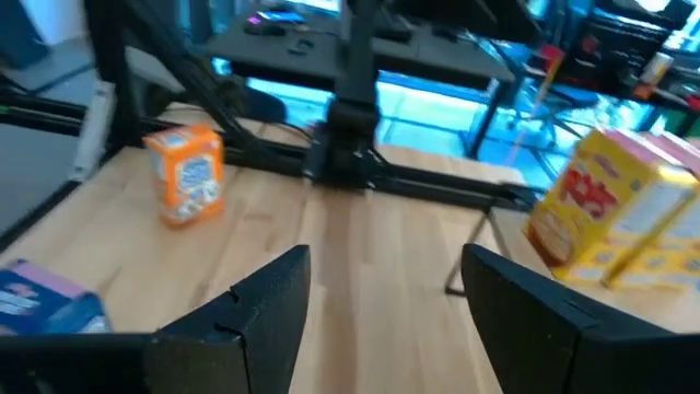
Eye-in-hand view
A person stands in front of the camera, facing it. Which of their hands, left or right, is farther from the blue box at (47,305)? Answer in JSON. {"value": "left"}
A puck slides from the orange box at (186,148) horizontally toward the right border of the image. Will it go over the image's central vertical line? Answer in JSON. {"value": "yes"}
